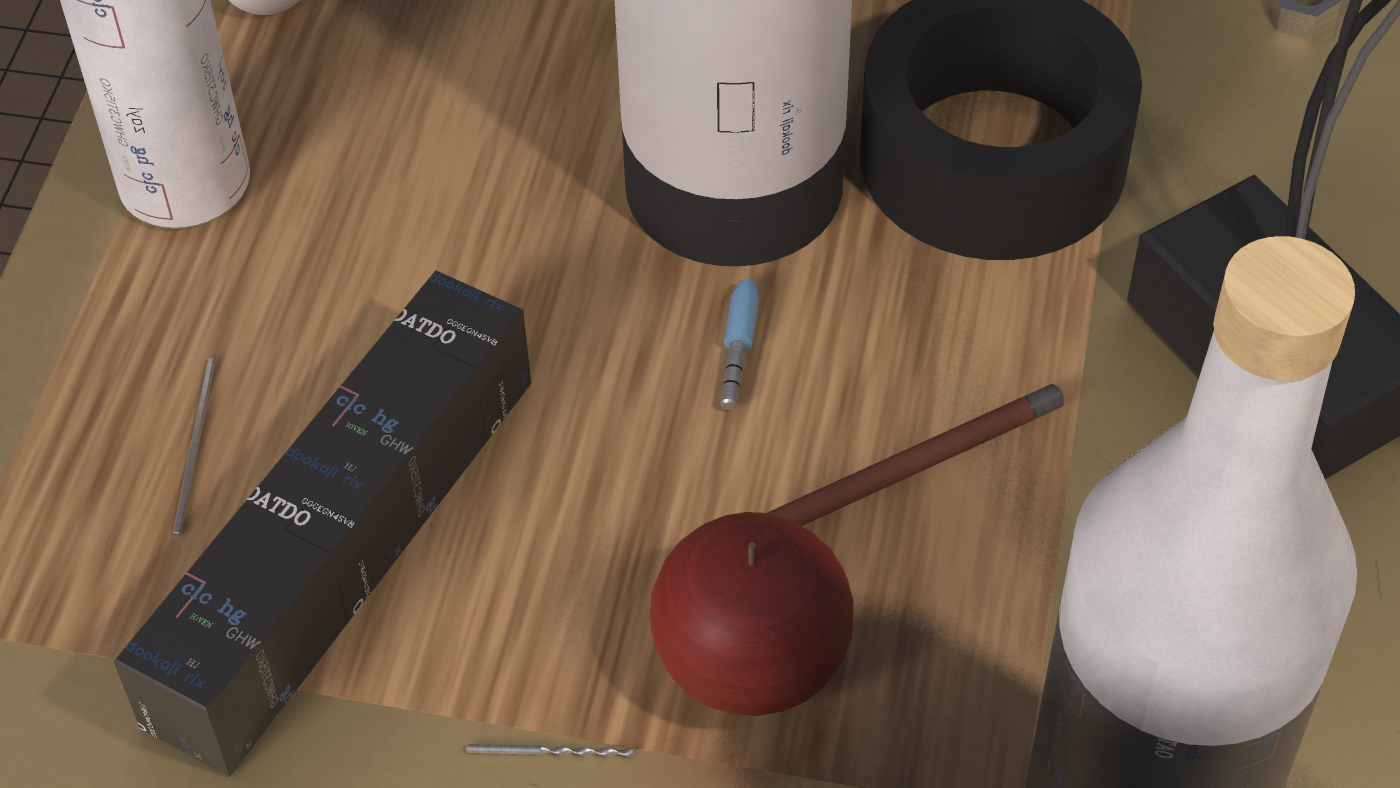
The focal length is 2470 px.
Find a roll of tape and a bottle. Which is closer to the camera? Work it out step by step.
Roll of tape: at (987, 181), depth ≈ 93.7 cm
Bottle: at (1211, 559), depth ≈ 62.8 cm
Comparison: 62.8 < 93.7
Answer: bottle
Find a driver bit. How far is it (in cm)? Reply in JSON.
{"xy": [194, 448], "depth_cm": 92.0}
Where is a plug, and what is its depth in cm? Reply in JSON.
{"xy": [738, 338], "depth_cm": 94.0}
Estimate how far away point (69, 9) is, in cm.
89.8
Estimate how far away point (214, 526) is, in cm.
90.2
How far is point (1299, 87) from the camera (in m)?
1.03
